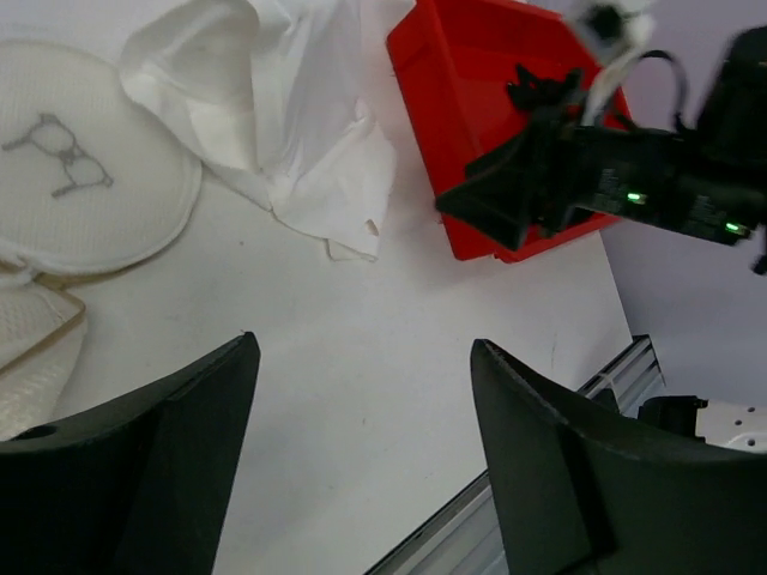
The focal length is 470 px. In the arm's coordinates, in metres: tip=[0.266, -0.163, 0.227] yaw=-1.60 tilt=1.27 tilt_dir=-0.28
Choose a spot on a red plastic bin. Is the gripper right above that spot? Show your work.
Red plastic bin: at (451, 84)
Going straight down, the gripper lands at: (172, 389)
Offset right in the picture ≈ 0.187 m
Offset up in the picture ≈ 0.291 m
Picture right, in the arm's axes = (cos(yaw), sin(yaw)) = (cos(-1.60), sin(-1.60)) = (-0.029, -1.000)
Picture up, in the arm's axes = (-sin(yaw), cos(yaw)) = (1.000, -0.029)
Move = offset right × picture right + offset up × picture up = 0.187 × (-0.029, -1.000) + 0.291 × (1.000, -0.029) = (0.286, -0.195) m
Target = tip + move = (0.266, -0.163) + (0.286, -0.195) = (0.552, -0.358) m
Distance to move = √(0.286² + (-0.195)²) = 0.346 m
Lined up (within 0.02 m)? 0.346 ≥ 0.02, so no
